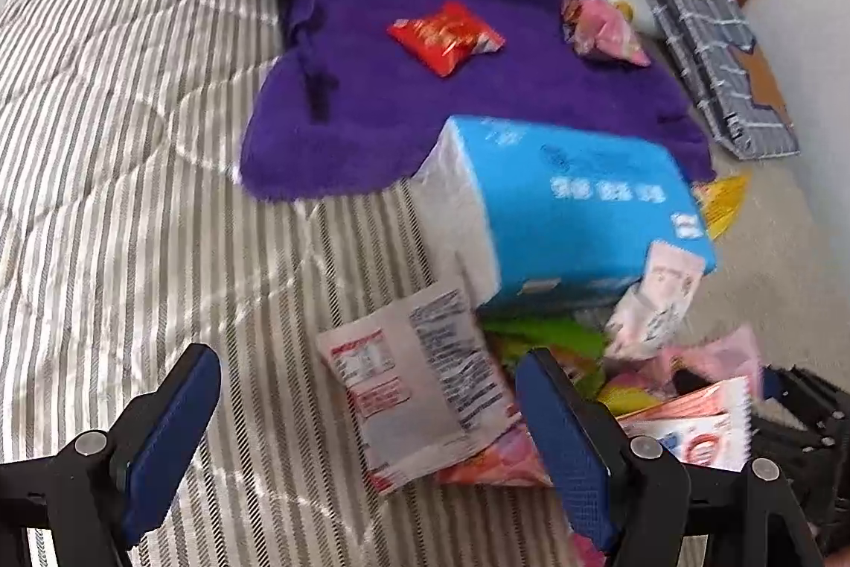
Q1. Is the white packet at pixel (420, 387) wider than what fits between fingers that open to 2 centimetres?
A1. yes

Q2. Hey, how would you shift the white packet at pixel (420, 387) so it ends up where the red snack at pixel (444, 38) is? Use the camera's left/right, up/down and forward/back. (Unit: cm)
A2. right 3.2 centimetres, up 19.3 centimetres and forward 12.3 centimetres

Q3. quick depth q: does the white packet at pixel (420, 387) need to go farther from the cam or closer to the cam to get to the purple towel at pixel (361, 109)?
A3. farther

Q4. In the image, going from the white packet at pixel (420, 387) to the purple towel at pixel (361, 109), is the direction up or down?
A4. up

